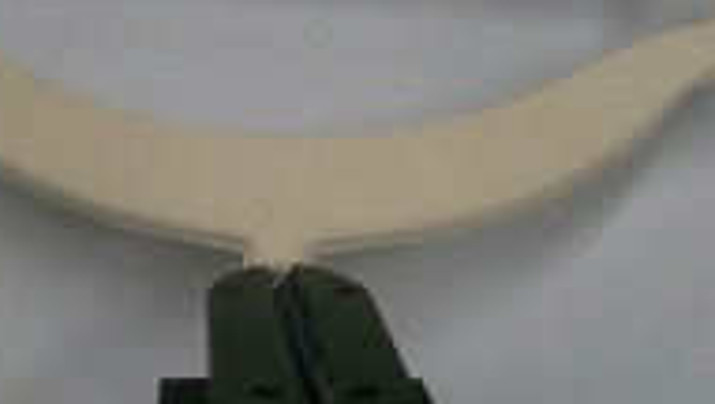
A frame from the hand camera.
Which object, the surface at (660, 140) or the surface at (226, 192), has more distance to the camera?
surface at (660, 140)
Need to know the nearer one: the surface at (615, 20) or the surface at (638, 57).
surface at (638, 57)
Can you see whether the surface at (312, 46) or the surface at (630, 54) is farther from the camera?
surface at (312, 46)
